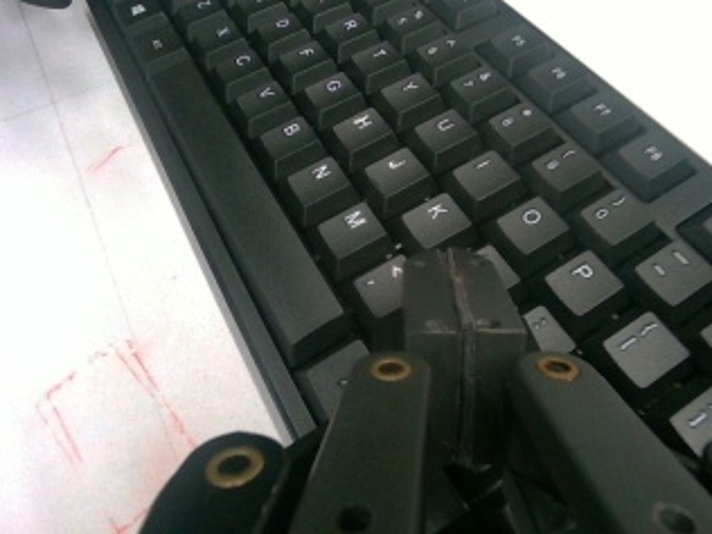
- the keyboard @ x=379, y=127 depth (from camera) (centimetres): 14
